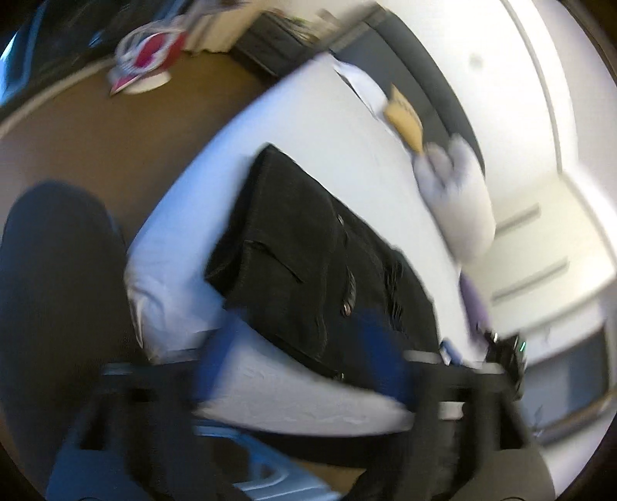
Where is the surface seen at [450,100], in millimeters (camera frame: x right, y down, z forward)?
(1486, -1527, 1705)

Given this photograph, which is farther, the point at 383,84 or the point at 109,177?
the point at 383,84

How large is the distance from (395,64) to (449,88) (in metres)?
0.622

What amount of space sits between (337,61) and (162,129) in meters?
1.620

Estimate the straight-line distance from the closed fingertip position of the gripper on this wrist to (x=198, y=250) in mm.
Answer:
181

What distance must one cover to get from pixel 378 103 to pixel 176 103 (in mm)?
1438

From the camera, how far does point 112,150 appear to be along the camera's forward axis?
0.760 meters

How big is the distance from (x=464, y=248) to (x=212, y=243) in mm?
1637

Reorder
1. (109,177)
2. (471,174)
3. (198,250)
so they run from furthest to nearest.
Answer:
(471,174) → (109,177) → (198,250)

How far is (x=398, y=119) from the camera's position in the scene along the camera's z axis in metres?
1.532

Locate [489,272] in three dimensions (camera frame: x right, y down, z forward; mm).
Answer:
(2100, 234, 2103)

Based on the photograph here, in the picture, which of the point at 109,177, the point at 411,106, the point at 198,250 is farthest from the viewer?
the point at 411,106

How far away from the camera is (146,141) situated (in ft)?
2.954

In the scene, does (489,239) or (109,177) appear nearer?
(109,177)

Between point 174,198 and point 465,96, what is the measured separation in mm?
2829

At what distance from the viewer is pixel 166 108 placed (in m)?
1.015

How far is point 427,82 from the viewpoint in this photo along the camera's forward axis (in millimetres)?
1643

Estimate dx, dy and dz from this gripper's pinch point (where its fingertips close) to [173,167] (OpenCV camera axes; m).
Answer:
(-0.626, -0.443, 0.854)

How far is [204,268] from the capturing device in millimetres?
255

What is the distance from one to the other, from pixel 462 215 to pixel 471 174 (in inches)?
11.02

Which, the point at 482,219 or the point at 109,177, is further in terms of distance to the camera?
the point at 482,219

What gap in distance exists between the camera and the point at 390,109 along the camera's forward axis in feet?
5.030

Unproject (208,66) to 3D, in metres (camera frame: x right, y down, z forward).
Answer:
(-0.740, -1.443, 1.340)

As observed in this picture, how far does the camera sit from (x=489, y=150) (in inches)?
79.59

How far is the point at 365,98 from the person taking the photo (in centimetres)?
147.8

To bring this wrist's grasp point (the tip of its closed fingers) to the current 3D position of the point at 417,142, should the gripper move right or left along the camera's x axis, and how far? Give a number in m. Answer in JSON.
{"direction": "right", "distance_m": 0.940}
